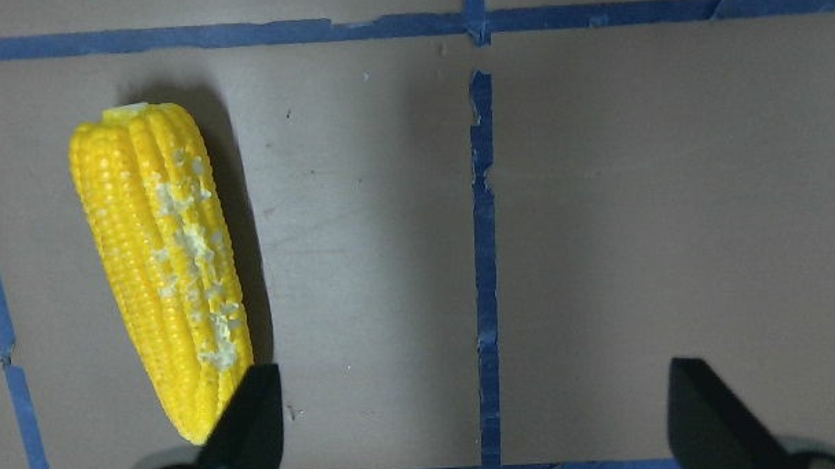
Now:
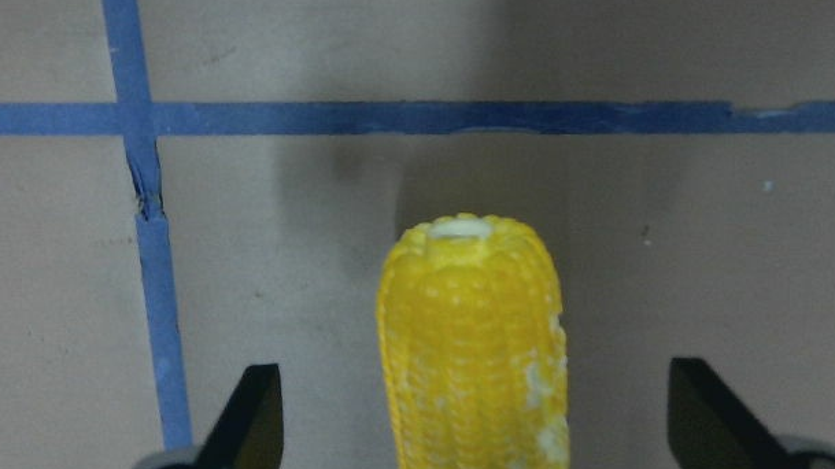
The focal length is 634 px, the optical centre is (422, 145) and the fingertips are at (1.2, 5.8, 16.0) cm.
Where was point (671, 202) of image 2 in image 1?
[302, 92]
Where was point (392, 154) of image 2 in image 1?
[105, 69]
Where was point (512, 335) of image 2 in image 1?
[143, 164]
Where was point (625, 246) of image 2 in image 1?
[276, 126]
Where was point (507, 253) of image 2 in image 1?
[145, 116]
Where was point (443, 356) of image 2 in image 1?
[99, 181]
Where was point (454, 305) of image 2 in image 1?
[102, 147]
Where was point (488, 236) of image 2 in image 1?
[140, 110]
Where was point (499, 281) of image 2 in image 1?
[133, 132]
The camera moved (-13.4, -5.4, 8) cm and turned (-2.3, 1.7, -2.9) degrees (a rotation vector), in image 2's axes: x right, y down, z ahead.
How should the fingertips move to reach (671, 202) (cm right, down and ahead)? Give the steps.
Same point in image 1: (302, 92)
Lens distortion: small
With the camera's turn undone = (302, 92) rotated by (2.3, -1.7, 2.9) degrees = (285, 59)
Shift in x = 285 - 671 = -386 px
Pixels from centre = 285 - 422 = -137 px
Depth = (focal length · move right - pixels from centre · move ahead) / shift = (634 · (-13.4) - (-137) · 8) / (-386) = (-8495.6 - (-1096)) / (-386) = -7399.6 / (-386) = 19.2 cm
Right of the camera = (x - centre x) · depth / focal length = (671 - 422) · 19.2 / 634 = 7.5 cm
Down from the camera = (y - centre y) · depth / focal length = (202 - 145) · 19.2 / 634 = 1.7 cm
From the fingertips = (right, down, depth) - fingertips = (7.5, 1.7, 19.2) - (1.2, 5.8, 16.0) = (6.3, -4.1, 3.2) cm
Would the fingertips close on that exact spot? no
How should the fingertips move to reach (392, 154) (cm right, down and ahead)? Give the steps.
Same point in image 1: (105, 69)
Lens distortion: small
With the camera's turn undone = (105, 69) rotated by (2.3, -1.7, 2.9) degrees = (84, 25)
Shift in x = 84 - 392 = -308 px
Pixels from centre = 84 - 422 = -338 px
Depth = (focal length · move right - pixels from centre · move ahead) / shift = (634 · (-13.4) - (-338) · 8) / (-308) = (-8495.6 - (-2704)) / (-308) = -5791.6 / (-308) = 18.8 cm
Right of the camera = (x - centre x) · depth / focal length = (392 - 422) · 18.8 / 634 = -0.9 cm
Down from the camera = (y - centre y) · depth / focal length = (154 - 145) · 18.8 / 634 = 0.3 cm
From the fingertips = (right, down, depth) - fingertips = (-0.9, 0.3, 18.8) - (1.2, 5.8, 16.0) = (-2.1, -5.5, 2.8) cm
Would the fingertips close on that exact spot? no
